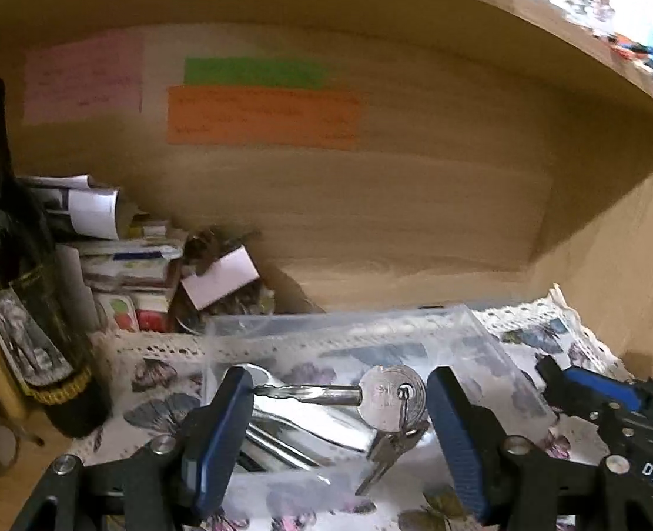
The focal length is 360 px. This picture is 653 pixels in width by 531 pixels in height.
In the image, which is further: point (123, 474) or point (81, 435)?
point (81, 435)

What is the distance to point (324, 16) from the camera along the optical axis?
9.90 inches

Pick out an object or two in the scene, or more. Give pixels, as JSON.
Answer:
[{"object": "dark wine bottle", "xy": [17, 285]}]

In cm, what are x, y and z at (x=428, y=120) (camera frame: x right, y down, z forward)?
(11.7, -17.1, 38.8)

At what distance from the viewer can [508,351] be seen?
1.344ft

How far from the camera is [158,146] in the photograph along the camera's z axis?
335mm

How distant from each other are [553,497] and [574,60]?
0.28 metres

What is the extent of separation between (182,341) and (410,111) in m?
0.34

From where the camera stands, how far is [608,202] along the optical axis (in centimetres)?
36.7

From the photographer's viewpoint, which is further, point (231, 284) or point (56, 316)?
point (231, 284)

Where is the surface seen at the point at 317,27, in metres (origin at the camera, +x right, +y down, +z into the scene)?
(-0.011, -0.243, 0.311)

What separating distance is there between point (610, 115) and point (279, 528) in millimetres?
583

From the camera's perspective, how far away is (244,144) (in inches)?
14.13

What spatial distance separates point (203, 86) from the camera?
31.8 cm

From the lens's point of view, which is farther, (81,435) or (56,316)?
(81,435)

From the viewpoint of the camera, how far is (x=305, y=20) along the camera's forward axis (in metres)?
0.28

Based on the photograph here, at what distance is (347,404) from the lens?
0.12m

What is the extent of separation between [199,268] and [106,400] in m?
0.16
